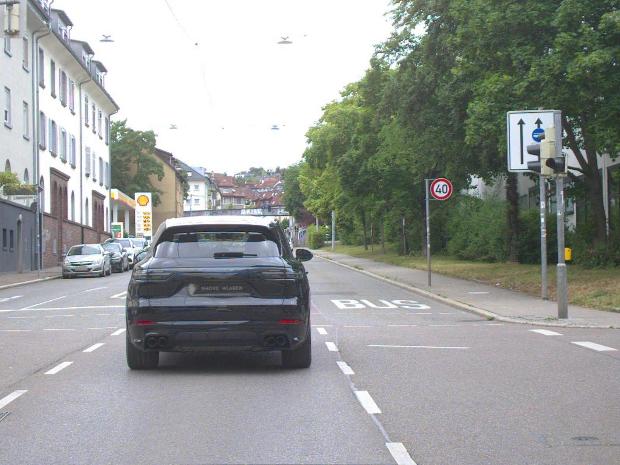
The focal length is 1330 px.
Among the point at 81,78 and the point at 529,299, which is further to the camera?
the point at 81,78

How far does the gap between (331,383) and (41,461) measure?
15.9ft

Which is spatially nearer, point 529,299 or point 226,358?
point 226,358

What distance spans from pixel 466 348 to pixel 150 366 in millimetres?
4816

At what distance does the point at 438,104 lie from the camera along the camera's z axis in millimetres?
43071

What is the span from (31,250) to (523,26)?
33.9 m

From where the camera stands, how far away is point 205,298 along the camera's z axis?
43.2 feet

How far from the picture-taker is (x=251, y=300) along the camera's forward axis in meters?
13.2

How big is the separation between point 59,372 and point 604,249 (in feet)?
93.5

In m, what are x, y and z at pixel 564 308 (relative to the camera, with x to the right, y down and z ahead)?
(4.86, 1.44, 25.46)

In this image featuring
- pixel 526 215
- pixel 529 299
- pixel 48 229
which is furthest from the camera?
pixel 48 229

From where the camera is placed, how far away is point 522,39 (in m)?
29.9

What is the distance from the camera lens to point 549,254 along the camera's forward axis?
46798mm

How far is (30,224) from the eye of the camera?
194 feet

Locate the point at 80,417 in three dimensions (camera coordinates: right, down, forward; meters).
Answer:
(-1.85, 1.48, 10.70)

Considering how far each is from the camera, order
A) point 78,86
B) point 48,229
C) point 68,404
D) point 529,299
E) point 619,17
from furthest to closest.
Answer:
point 78,86 > point 48,229 > point 529,299 > point 619,17 > point 68,404

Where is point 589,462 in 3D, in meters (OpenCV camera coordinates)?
(1.80, 1.47, 8.59)

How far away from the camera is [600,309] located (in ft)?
81.8

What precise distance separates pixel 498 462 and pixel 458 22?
3029 cm

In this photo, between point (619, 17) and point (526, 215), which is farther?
point (526, 215)

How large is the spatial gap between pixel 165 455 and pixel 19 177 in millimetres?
44567

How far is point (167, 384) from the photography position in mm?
12779

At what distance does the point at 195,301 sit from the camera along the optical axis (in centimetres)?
1321
